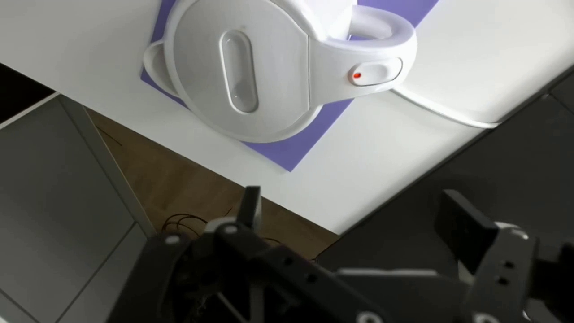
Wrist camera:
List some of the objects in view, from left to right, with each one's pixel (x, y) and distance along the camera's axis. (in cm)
gray cabinet: [72, 229], 145.3 cm
white electric kettle: [252, 71], 22.9 cm
purple mat: [287, 153], 49.5 cm
white power cord: [437, 108], 39.9 cm

